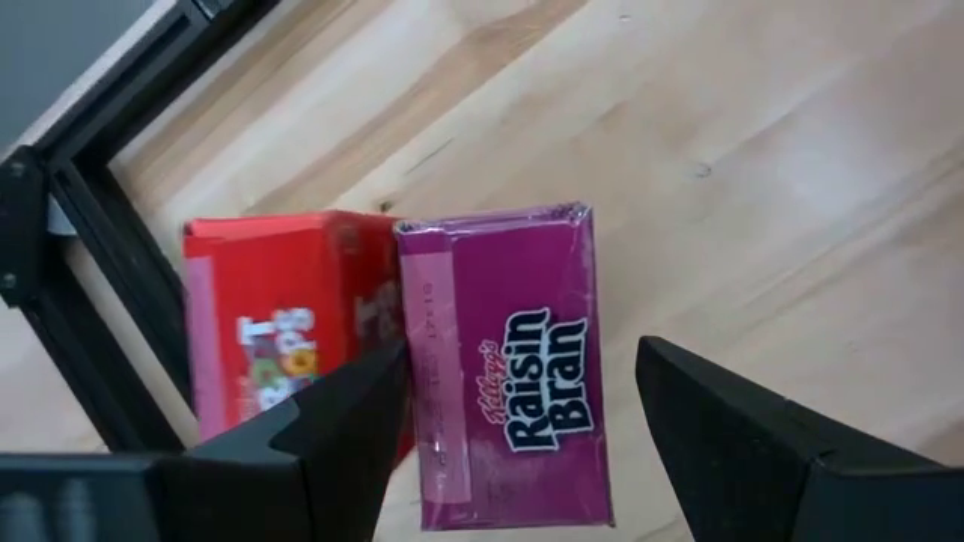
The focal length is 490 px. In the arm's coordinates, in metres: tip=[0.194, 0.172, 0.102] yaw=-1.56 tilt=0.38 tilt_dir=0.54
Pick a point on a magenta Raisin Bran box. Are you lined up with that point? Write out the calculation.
Magenta Raisin Bran box: pixel (512, 369)
Going straight down, the gripper lands at: (530, 359)
Error right in the image ≈ -0.004 m
Error up in the image ≈ -0.002 m
Image right, in the arm's axes = (cos(yaw), sin(yaw)) = (cos(-1.56), sin(-1.56)) = (0.011, -1.000)
Image up, in the arm's axes = (-sin(yaw), cos(yaw)) = (1.000, 0.011)
Move = error right × image right + error up × image up = -0.004 × (0.011, -1.000) + (-0.002) × (1.000, 0.011) = (-0.002, 0.004) m
New position = tip + move = (0.194, 0.172) + (-0.002, 0.004) = (0.192, 0.176) m
Distance to move = √((-0.002)² + 0.004²) = 0.004 m
Lined up (within 0.02 m)? 0.004 < 0.02, so yes
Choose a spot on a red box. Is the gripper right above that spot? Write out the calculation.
Red box: pixel (279, 339)
Going straight down, the gripper lands at: (530, 359)
Error right in the image ≈ -0.058 m
Error up in the image ≈ 0.005 m
Image right, in the arm's axes = (cos(yaw), sin(yaw)) = (cos(-1.56), sin(-1.56)) = (0.011, -1.000)
Image up, in the arm's axes = (-sin(yaw), cos(yaw)) = (1.000, 0.011)
Move = error right × image right + error up × image up = -0.058 × (0.011, -1.000) + 0.005 × (1.000, 0.011) = (0.004, 0.058) m
New position = tip + move = (0.194, 0.172) + (0.004, 0.058) = (0.198, 0.230) m
Distance to move = √(0.004² + 0.058²) = 0.058 m
Lined up (within 0.02 m)? 0.058 ≥ 0.02, so no
